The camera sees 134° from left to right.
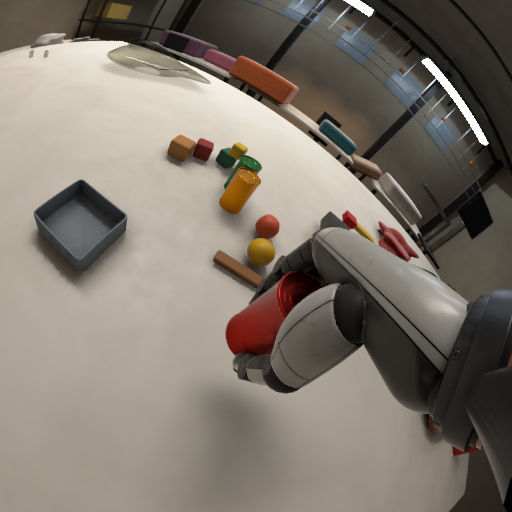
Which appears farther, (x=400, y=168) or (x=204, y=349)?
(x=400, y=168)

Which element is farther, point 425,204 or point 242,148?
point 425,204

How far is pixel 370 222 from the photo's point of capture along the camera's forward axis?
1.166 metres

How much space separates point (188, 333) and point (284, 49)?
568.7cm

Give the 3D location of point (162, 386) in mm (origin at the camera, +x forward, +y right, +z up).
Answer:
(248, -131, -183)

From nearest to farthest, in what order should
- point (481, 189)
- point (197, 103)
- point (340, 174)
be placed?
point (197, 103), point (340, 174), point (481, 189)

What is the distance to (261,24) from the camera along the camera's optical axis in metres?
3.387

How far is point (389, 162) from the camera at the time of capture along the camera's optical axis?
4.970 m

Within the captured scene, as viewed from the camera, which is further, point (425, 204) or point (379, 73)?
point (425, 204)

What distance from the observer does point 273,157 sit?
2.897 ft

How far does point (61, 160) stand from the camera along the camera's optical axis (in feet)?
1.056

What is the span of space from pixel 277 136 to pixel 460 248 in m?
5.860

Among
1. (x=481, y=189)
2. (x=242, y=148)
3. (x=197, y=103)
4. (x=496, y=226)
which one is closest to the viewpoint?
(x=242, y=148)

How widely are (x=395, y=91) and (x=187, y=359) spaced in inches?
259.59

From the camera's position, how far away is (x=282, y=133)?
3.996 ft

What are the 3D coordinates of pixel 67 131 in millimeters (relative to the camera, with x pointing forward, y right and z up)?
(363, -511, 337)

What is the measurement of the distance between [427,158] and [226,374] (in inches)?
277.70

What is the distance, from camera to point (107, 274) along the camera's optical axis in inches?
11.37

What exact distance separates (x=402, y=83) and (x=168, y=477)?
686.1cm

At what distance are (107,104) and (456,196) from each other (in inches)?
316.81

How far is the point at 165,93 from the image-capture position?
759mm

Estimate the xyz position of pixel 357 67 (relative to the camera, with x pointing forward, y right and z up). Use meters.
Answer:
(3.598, 2.548, 4.732)

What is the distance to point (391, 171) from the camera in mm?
5109
